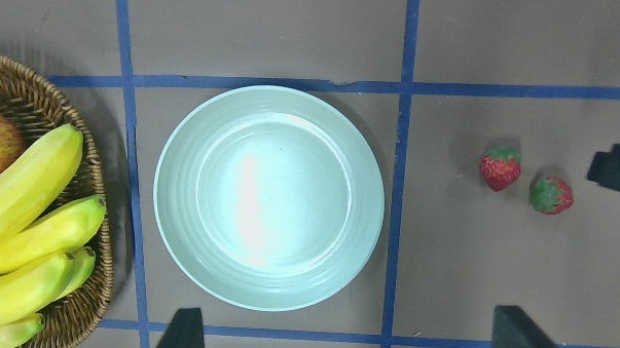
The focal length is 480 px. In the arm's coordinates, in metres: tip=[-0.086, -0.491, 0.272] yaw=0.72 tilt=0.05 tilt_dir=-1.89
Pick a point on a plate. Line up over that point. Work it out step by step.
Plate: pixel (268, 189)
Going straight down, the gripper lands at: (346, 175)
Gap right in the picture ~ -0.068 m
Gap up in the picture ~ -0.012 m
Picture right, in the arm's axes = (cos(yaw), sin(yaw)) = (cos(0.72), sin(0.72)) = (0.752, 0.659)
Picture up, in the arm's axes = (-sin(yaw), cos(yaw)) = (-0.659, 0.752)
Move = gap right * picture right + gap up * picture up = -0.068 * (0.752, 0.659) + (-0.012) * (-0.659, 0.752) = (-0.043, -0.054) m
Target = tip + move = (-0.086, -0.491) + (-0.043, -0.054) = (-0.129, -0.545) m
Length of the move = sqrt((-0.043)**2 + (-0.054)**2) = 0.069 m
Lined up before moving (within 0.02 m)? 0.069 >= 0.02, so no
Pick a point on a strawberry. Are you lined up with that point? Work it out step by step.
Strawberry: pixel (502, 161)
Going straight down, the gripper lands at: (346, 175)
Gap right in the picture ~ 0.125 m
Gap up in the picture ~ 0.012 m
Picture right, in the arm's axes = (cos(yaw), sin(yaw)) = (cos(0.72), sin(0.72)) = (0.752, 0.659)
Picture up, in the arm's axes = (-sin(yaw), cos(yaw)) = (-0.659, 0.752)
Move = gap right * picture right + gap up * picture up = 0.125 * (0.752, 0.659) + 0.012 * (-0.659, 0.752) = (0.086, 0.091) m
Target = tip + move = (-0.086, -0.491) + (0.086, 0.091) = (0.000, -0.400) m
Length of the move = sqrt(0.086**2 + 0.091**2) = 0.125 m
Lined up (within 0.02 m)? 0.125 >= 0.02, so no
